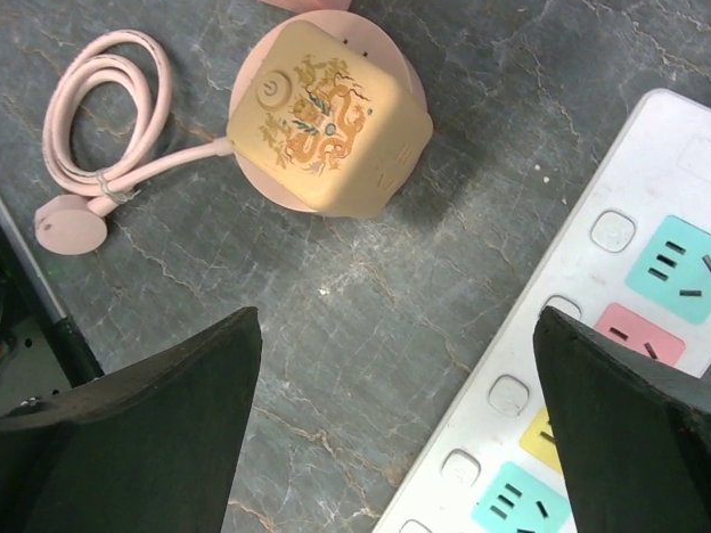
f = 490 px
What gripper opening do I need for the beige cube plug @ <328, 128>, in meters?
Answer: Around 0.075 m.
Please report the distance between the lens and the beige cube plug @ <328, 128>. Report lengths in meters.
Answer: Around 0.177 m.
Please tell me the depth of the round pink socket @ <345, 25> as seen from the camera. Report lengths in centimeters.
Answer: Around 23.7 cm.
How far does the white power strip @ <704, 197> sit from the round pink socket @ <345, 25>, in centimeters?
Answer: Around 17.7 cm.
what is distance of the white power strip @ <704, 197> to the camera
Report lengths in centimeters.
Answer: Around 19.4 cm.
